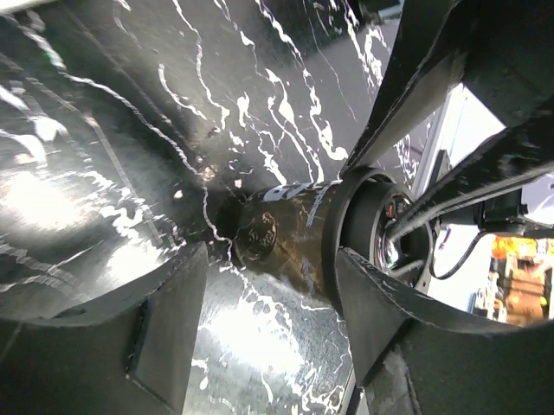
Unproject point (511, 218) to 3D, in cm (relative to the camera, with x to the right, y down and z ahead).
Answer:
(30.7, 1.0, 44.0)

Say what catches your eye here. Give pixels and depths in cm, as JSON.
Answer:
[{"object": "cup", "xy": [290, 235], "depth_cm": 18.9}]

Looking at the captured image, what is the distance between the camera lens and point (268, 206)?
21.6cm

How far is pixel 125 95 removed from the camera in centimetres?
17.8

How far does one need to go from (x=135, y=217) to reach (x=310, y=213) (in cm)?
9.5

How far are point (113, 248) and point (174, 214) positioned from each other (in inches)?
1.56

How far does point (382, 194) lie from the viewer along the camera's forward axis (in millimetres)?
171

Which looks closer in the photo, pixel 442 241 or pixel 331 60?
pixel 331 60

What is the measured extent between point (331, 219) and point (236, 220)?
0.092 m

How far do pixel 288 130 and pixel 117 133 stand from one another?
0.465 ft

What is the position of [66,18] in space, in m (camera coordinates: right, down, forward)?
(-0.099, -0.090, 0.156)

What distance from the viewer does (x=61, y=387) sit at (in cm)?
5.4

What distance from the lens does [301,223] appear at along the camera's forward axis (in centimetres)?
18.4

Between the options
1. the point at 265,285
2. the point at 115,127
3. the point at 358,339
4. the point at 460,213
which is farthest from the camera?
the point at 460,213

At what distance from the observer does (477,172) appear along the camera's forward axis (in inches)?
5.07

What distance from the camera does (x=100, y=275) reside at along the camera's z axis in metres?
0.172

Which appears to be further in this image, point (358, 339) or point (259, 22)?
point (259, 22)

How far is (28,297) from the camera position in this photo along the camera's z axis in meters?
0.149
